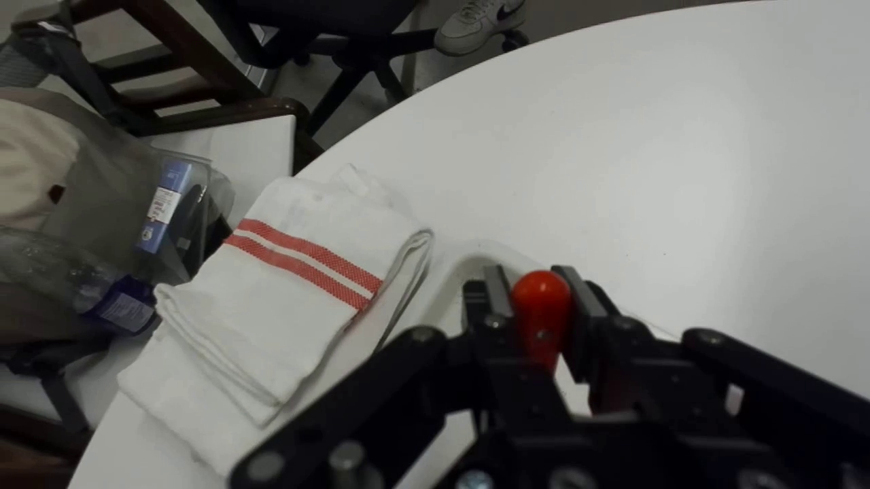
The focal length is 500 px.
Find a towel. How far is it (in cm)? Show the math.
Position in the image: (318, 263)
Opposite edges: (155, 417), (390, 205)
Apparent size = sqrt((390 - 155)**2 + (417 - 205)**2) = 316 px
Real size ~ 19.9 cm
Distance = focal length * real size / apparent size = 500 * 19.9 / 316 = 31.5 cm
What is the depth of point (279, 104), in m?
0.65
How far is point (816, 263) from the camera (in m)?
0.29
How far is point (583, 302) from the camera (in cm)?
14.2
